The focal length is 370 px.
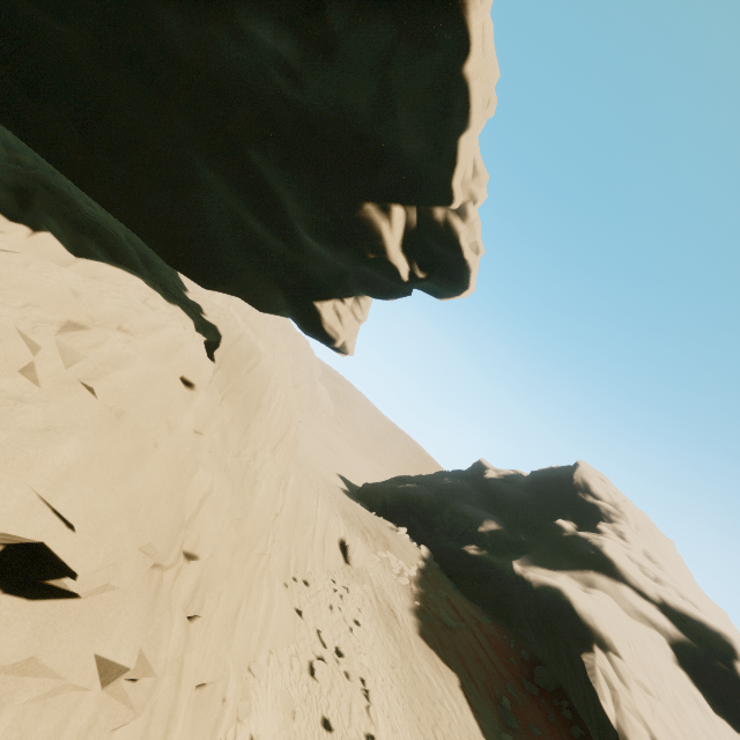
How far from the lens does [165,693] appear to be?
580 centimetres

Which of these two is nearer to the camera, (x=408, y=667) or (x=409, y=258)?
(x=409, y=258)

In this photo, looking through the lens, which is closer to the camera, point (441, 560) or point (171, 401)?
point (171, 401)

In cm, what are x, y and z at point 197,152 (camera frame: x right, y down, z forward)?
(-400, -505, 857)

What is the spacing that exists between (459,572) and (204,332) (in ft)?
99.2

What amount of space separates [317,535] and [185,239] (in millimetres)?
17272

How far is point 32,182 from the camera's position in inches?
357

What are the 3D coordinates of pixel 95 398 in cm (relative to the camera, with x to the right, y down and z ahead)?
(-382, 39, 514)

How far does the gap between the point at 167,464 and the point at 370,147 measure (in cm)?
761

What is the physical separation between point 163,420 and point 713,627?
36.1 meters

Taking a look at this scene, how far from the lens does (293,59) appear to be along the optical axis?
689 cm

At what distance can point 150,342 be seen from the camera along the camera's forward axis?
23.8 ft

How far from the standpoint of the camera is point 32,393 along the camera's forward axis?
4391 mm

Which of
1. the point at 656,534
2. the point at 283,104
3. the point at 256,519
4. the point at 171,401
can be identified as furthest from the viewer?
the point at 656,534

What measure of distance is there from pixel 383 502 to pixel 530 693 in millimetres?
23299

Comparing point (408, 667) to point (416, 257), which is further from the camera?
point (408, 667)

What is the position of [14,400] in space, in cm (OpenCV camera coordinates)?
(-397, 34, 413)

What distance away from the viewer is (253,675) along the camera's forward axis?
10578mm

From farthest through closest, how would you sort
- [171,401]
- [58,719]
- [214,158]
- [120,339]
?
[214,158] → [171,401] → [120,339] → [58,719]

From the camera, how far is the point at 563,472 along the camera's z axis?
43938 mm

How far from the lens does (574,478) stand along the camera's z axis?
4134cm

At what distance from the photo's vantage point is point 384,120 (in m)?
7.47

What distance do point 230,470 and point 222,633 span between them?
18.6 feet
